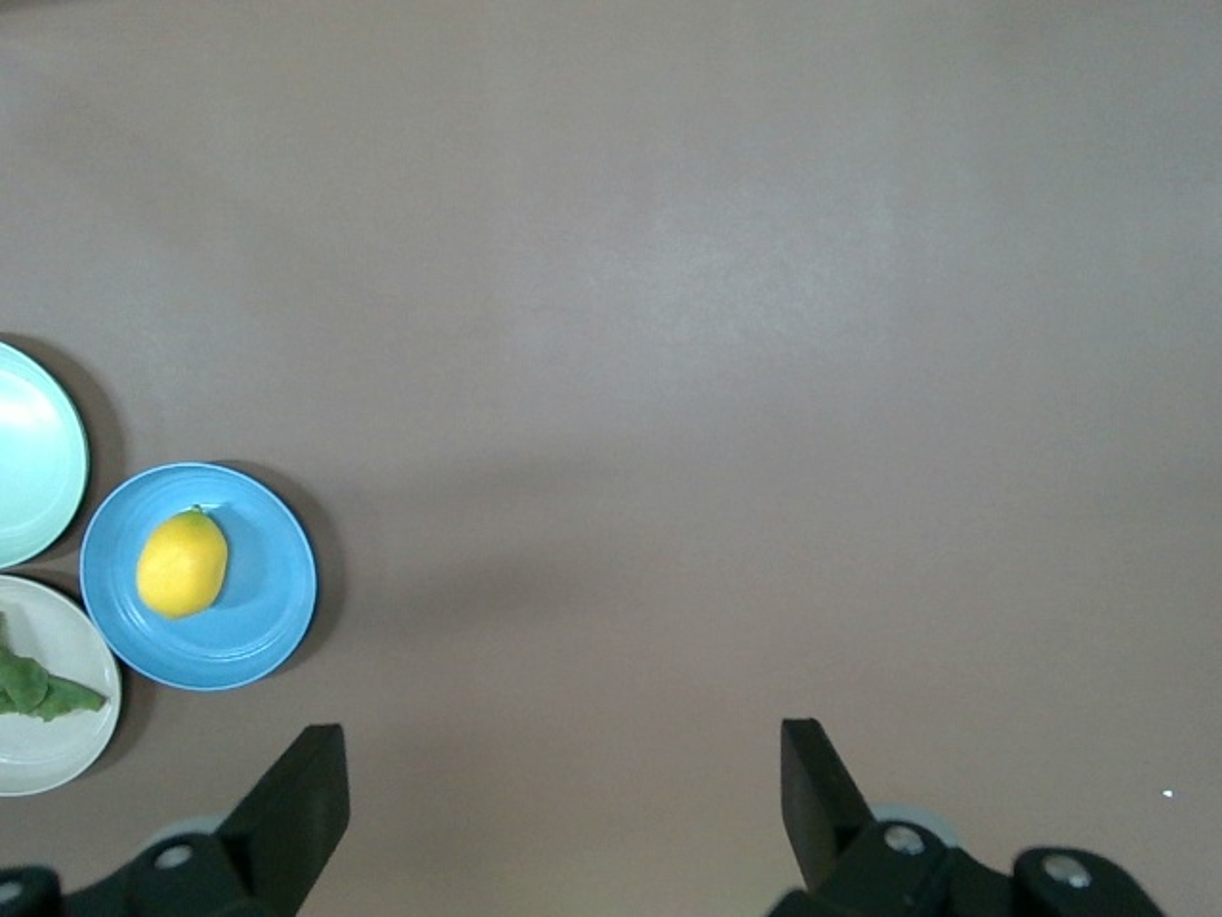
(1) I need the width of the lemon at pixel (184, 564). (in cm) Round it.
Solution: 8 centimetres
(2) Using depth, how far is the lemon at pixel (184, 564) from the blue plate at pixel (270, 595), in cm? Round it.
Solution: 8 centimetres
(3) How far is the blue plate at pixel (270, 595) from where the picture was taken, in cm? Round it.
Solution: 64 centimetres
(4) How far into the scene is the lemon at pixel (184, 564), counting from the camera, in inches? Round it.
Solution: 23 inches
